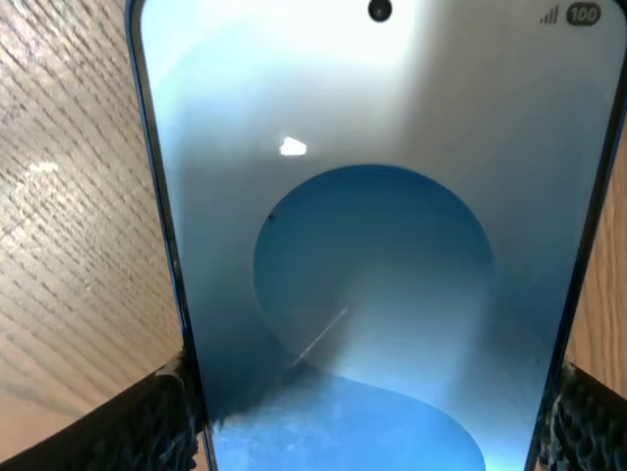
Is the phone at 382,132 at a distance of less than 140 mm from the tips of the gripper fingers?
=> yes
